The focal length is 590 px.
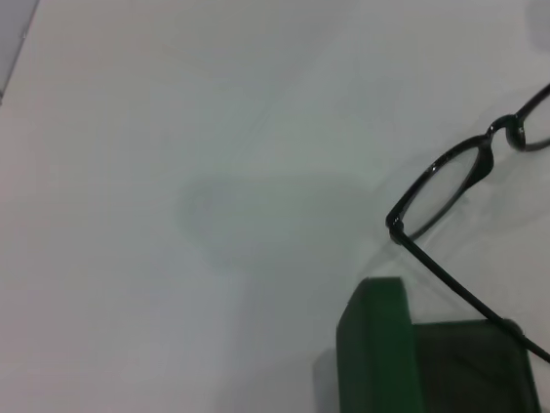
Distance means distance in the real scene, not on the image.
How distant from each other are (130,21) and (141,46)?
2.7 centimetres

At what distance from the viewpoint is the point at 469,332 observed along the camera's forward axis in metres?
0.263

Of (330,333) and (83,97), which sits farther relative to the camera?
(83,97)

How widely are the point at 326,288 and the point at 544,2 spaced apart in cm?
22.1

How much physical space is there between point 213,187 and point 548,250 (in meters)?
0.179

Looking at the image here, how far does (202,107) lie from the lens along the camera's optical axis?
14.75 inches

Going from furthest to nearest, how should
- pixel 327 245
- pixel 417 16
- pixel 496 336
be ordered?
pixel 417 16 → pixel 327 245 → pixel 496 336

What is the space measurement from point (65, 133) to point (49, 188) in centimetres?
4.1

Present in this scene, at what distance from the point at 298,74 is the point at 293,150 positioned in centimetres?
5.7

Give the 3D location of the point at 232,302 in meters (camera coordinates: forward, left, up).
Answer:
(0.307, 0.022, -0.050)

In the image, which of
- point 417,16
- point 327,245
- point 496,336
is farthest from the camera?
point 417,16

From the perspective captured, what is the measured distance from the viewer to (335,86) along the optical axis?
0.363m

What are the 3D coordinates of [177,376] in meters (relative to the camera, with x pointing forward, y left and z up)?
(0.293, 0.048, -0.084)

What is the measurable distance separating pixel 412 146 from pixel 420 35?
3.23 inches

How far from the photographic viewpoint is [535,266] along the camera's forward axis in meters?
0.286

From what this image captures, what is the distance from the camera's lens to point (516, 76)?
34.0 centimetres

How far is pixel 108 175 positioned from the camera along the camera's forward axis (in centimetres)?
36.2

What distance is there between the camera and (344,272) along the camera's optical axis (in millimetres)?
303

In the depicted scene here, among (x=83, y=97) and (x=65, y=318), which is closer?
(x=65, y=318)

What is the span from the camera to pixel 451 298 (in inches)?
11.27

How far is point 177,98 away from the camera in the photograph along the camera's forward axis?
0.382 m

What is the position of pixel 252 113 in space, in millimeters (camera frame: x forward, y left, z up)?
(365, 14, 57)

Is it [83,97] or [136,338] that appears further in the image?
[83,97]
